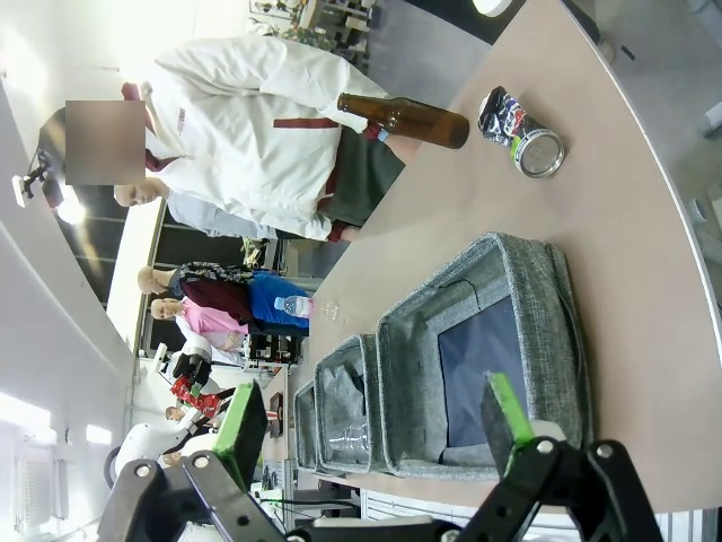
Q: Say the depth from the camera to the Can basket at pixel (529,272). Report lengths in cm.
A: 34.4cm
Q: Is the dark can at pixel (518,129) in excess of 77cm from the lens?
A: No
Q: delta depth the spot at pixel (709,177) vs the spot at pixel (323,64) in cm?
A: 16.6cm
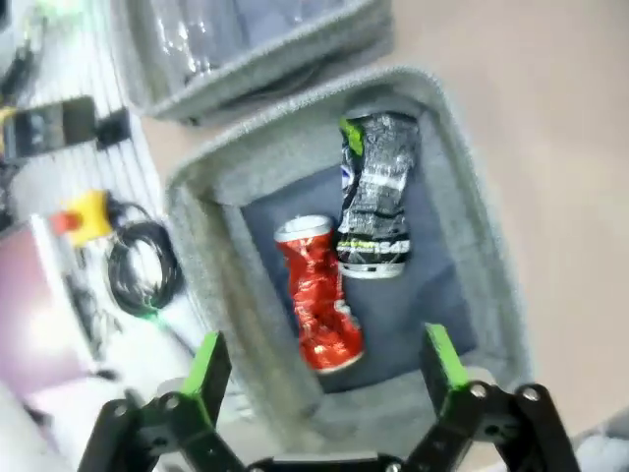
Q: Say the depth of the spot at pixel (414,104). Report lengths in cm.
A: 26.5cm
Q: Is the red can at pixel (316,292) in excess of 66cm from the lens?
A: No
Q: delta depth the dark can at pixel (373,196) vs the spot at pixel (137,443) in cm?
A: 17.6cm
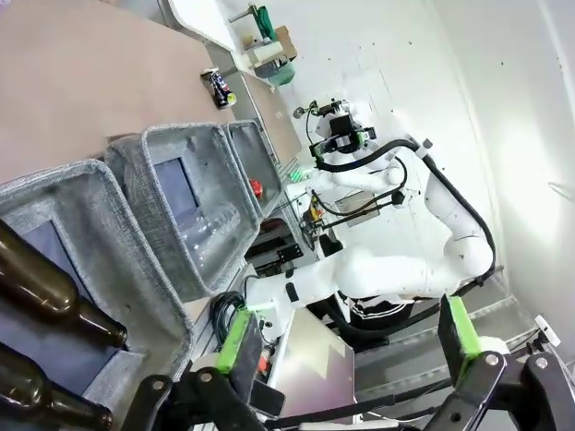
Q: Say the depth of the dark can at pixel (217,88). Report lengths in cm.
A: 88.5cm
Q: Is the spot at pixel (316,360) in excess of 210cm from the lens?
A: No
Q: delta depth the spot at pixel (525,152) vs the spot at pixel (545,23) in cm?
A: 69.3cm
